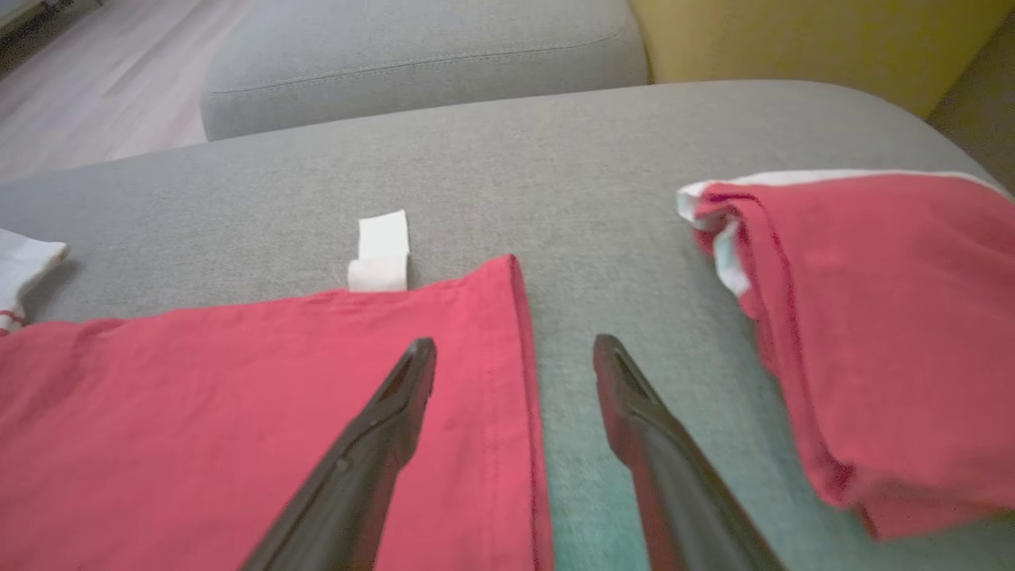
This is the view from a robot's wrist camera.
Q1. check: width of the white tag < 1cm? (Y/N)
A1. N

